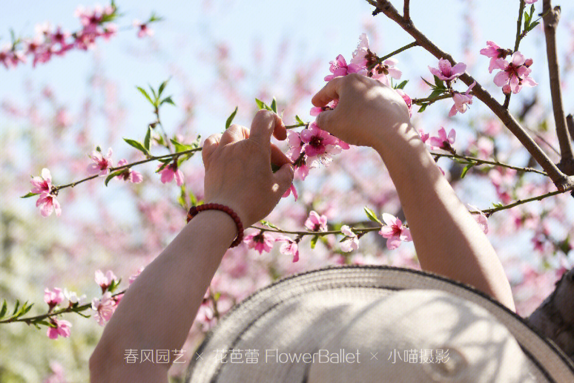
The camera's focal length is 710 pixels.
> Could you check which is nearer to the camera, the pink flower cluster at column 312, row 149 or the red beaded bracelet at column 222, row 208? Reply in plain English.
From the camera's viewpoint, the closer of the pink flower cluster at column 312, row 149 and the red beaded bracelet at column 222, row 208 is the red beaded bracelet.
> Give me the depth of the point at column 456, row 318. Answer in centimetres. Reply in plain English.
From the viewpoint of this photo, the point at column 456, row 318 is 59.2 cm away.
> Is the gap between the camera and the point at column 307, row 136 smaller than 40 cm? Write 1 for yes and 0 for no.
0
